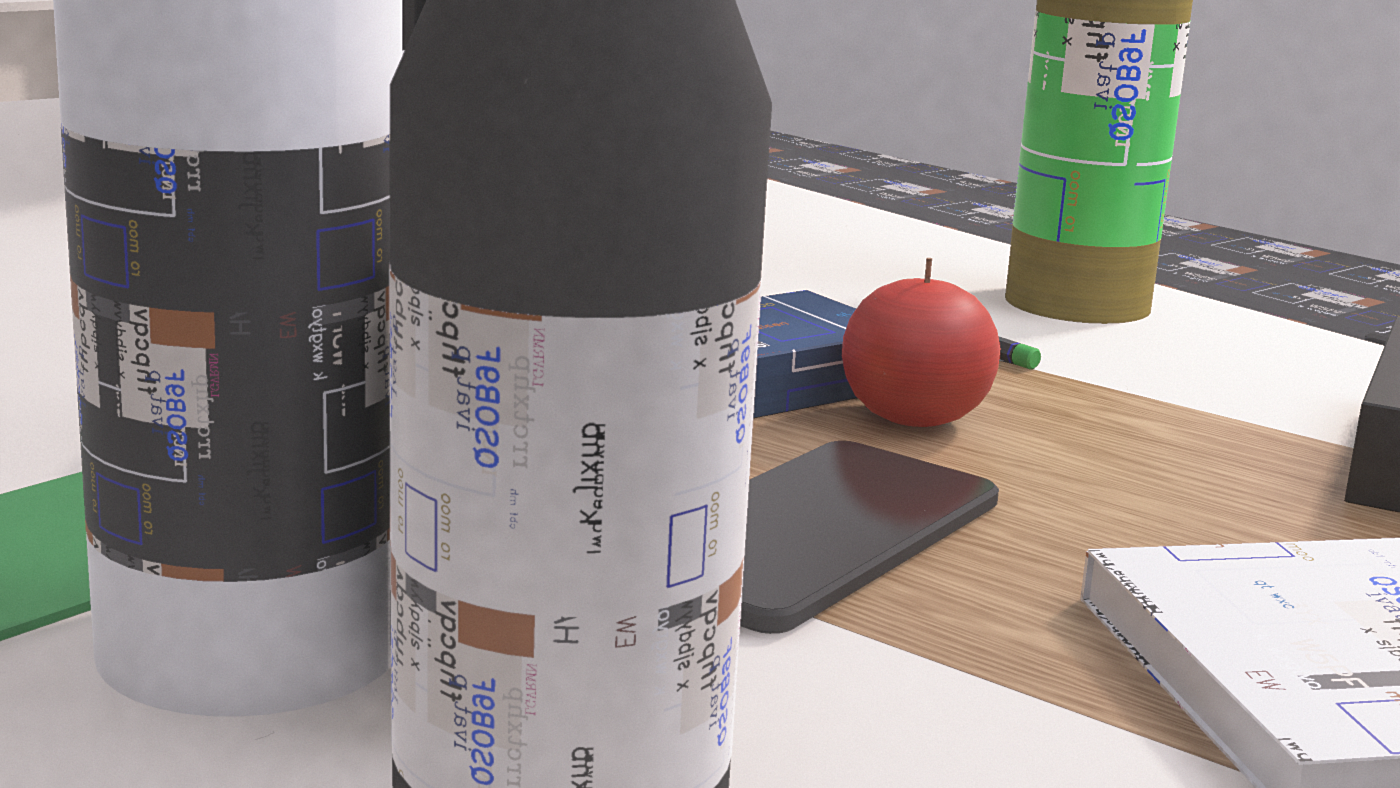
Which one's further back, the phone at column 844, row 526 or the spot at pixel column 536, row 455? The phone at column 844, row 526
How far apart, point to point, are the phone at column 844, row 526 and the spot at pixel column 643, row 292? About 29.4 cm
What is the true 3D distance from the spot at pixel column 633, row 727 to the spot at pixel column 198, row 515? About 16.1 cm
